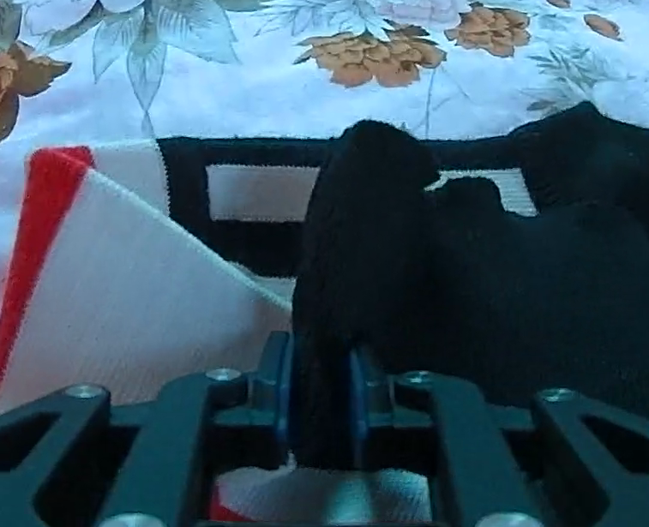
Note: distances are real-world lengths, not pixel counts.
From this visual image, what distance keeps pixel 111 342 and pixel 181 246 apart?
0.029 m

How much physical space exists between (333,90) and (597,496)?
0.208m

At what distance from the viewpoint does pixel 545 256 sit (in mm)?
170

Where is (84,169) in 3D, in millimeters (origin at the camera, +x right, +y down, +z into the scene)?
(-58, -22, 145)

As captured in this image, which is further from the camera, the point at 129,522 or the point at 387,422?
the point at 387,422

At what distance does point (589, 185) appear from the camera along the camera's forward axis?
0.695 ft

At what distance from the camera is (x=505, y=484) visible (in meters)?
0.072

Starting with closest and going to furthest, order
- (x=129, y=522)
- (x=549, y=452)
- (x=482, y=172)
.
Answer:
(x=129, y=522) → (x=549, y=452) → (x=482, y=172)

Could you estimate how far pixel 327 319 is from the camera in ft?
0.458

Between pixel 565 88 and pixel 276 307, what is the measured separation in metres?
0.183

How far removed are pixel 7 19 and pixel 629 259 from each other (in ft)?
1.015

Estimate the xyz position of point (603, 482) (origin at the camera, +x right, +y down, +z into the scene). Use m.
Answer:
(0.034, 0.027, 0.070)

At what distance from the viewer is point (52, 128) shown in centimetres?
23.8

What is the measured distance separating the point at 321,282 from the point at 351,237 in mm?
15

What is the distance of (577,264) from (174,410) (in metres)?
0.123

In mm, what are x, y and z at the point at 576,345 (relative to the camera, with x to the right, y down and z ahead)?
(63, 22, 151)

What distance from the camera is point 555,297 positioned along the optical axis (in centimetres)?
16.0

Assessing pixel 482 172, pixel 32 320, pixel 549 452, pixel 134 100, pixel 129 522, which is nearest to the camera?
pixel 129 522

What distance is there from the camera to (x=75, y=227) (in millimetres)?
141

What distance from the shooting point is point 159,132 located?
235mm

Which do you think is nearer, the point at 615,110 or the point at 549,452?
the point at 549,452

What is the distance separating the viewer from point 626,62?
281 mm
